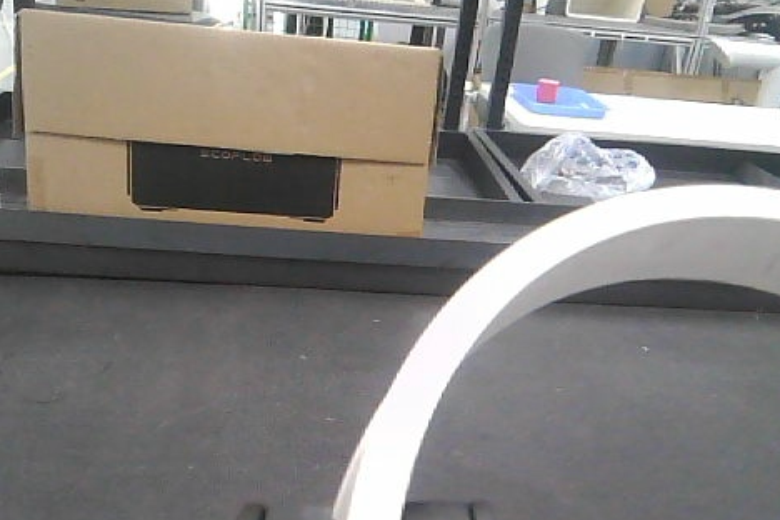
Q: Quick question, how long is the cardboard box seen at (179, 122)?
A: 45 cm
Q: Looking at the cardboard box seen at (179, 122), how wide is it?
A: 21 cm
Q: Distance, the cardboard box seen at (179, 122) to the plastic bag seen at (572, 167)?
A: 107 cm
